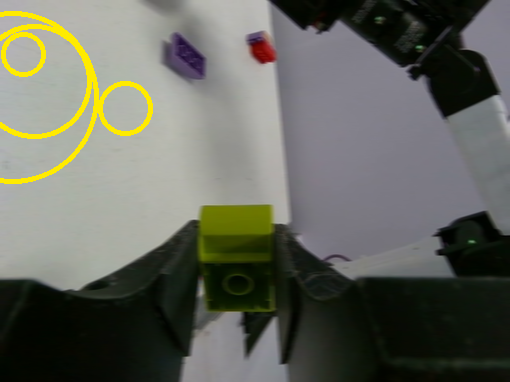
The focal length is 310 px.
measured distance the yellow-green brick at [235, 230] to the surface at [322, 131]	73.1 centimeters
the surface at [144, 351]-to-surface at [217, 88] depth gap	44.0 centimeters
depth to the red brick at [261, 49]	63.4 centimeters
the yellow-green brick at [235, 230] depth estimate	13.1 centimeters
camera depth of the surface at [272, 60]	67.8 centimeters
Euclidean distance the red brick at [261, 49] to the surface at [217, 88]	19.2 centimeters
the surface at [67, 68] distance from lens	26.8 centimeters
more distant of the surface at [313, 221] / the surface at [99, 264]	the surface at [313, 221]
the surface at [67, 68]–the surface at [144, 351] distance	28.1 centimeters
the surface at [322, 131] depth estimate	81.3 centimeters
